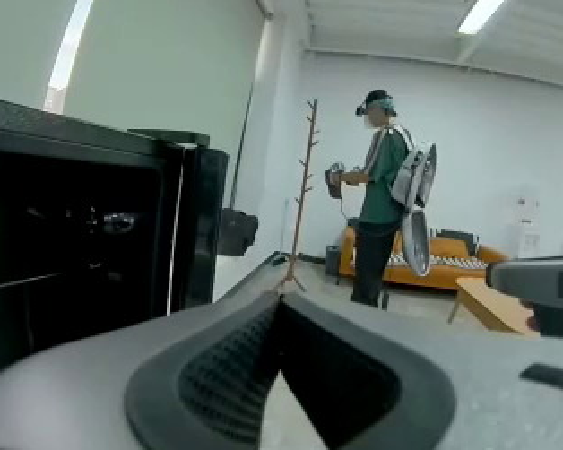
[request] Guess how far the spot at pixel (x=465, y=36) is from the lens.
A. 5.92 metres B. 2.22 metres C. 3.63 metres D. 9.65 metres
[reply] B
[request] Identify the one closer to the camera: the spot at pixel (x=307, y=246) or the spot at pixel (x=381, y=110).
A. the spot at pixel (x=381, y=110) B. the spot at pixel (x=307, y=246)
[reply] A
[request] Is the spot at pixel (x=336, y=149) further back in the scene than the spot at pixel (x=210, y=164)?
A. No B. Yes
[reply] B
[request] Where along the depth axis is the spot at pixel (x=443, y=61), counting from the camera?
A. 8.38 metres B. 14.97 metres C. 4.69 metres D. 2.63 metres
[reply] D
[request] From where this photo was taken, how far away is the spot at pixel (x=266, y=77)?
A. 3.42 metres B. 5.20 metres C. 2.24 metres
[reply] C
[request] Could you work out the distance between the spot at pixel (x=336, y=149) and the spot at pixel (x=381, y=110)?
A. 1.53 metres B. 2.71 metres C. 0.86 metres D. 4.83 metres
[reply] A
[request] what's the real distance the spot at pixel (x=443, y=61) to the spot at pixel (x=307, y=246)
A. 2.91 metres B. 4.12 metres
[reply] A
